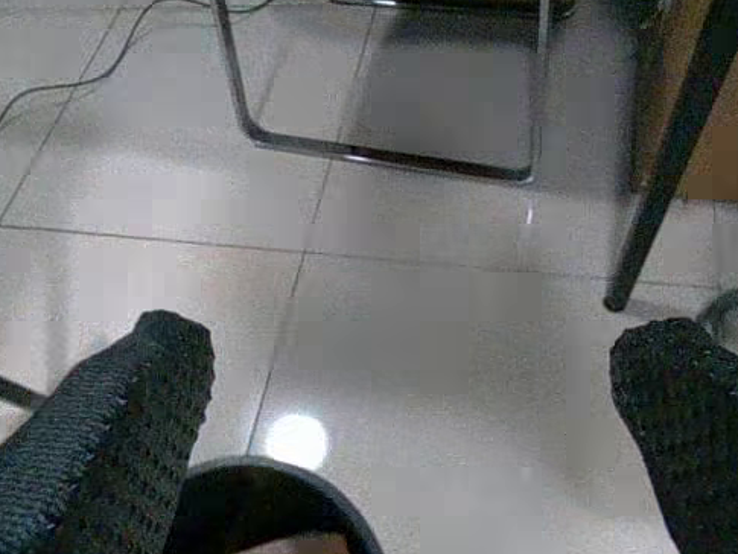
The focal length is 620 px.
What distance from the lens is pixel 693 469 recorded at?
81 mm

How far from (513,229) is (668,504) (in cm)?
79.8

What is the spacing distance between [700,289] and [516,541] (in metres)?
0.396

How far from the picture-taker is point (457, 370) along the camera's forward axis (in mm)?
776

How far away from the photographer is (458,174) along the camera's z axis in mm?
912

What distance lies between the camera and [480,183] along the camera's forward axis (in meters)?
0.907

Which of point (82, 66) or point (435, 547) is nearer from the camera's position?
point (435, 547)

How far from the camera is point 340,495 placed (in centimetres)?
46.0

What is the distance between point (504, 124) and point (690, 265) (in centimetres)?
34.1

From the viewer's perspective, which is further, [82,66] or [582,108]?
[82,66]

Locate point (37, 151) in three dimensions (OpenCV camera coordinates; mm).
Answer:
(-588, -223, 1092)

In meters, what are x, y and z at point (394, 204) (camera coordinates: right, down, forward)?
(0.039, -0.107, 0.912)

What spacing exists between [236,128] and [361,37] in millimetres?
279

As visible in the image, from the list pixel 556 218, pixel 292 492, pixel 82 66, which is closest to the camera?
pixel 292 492

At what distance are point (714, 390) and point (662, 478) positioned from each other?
0.020 meters

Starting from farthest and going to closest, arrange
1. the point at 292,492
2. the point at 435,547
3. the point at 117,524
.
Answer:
the point at 435,547 → the point at 292,492 → the point at 117,524

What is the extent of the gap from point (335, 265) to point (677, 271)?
1.503 feet

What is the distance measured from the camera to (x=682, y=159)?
0.557 m

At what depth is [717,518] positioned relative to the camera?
0.075m

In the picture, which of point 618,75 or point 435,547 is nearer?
point 435,547

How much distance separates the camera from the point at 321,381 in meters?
0.797

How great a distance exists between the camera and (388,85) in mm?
1026

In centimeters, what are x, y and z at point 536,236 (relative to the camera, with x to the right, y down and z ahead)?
(23.3, -5.6, 85.1)
